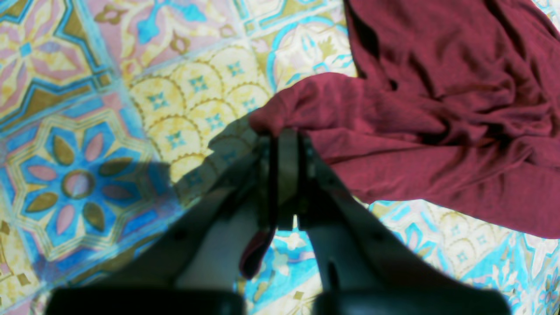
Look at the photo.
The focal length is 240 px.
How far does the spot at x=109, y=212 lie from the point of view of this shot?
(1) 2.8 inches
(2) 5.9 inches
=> (2)
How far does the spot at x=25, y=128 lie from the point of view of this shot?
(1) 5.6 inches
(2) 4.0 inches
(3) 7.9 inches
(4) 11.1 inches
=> (1)
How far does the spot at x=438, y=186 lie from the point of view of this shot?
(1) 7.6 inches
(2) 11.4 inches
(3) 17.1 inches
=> (1)
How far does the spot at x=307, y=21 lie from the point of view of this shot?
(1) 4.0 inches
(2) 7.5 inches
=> (2)
